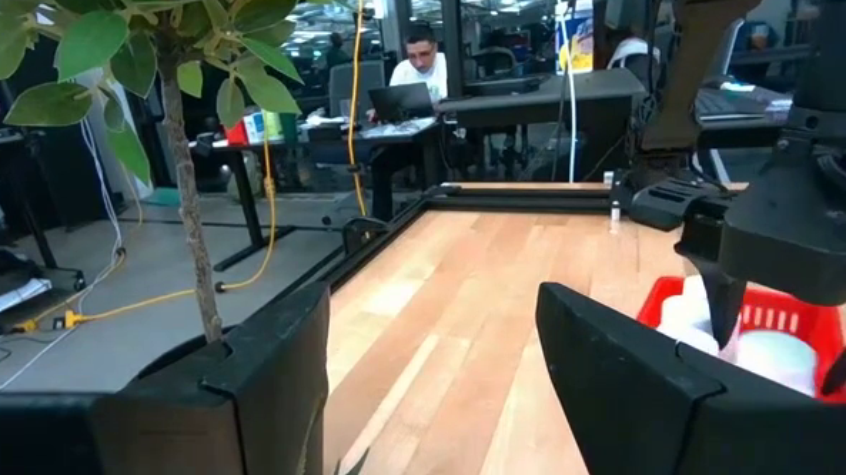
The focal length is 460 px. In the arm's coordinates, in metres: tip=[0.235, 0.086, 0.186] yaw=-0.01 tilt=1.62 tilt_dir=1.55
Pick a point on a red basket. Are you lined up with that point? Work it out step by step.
Red basket: pixel (775, 311)
Where the gripper would land if lowered straight down: below the picture
Gap right in the picture ≈ 0.272 m
Gap up in the picture ≈ 0.220 m
Picture right, in the arm's axes = (cos(yaw), sin(yaw)) = (cos(-0.01), sin(-0.01)) = (1.000, -0.010)
Picture up, in the arm's axes = (-sin(yaw), cos(yaw)) = (0.010, 1.000)
Move = gap right · picture right + gap up · picture up = 0.272 · (1.000, -0.010) + 0.220 · (0.010, 1.000) = (0.274, 0.217) m
Target = tip + move = (0.235, 0.086) + (0.274, 0.217) = (0.509, 0.303) m
Distance to move = √(0.274² + 0.217²) = 0.350 m
Lined up (within 0.02 m)? 0.350 ≥ 0.02, so no
